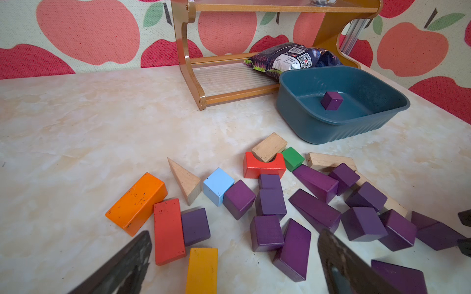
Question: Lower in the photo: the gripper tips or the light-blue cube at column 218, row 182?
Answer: In the photo, the gripper tips appear lower than the light-blue cube at column 218, row 182.

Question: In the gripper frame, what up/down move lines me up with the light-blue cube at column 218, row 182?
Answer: You'd move 1.9 in down.

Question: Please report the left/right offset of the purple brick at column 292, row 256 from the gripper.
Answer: Looks like 2.5 in right.

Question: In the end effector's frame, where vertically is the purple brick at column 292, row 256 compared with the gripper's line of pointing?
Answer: Moving 3.6 in down aligns it.

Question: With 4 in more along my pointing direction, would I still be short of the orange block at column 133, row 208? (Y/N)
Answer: N

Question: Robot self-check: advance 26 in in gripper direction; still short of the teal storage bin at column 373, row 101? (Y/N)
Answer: N

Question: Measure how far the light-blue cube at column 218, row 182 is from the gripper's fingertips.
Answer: Around 4.6 in, I'd say.

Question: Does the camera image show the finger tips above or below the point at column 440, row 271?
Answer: In the camera image, the finger tips are above the point at column 440, row 271.

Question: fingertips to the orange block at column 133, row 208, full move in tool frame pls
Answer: You'd move 4.3 in left, 2.1 in down and 2.7 in forward.

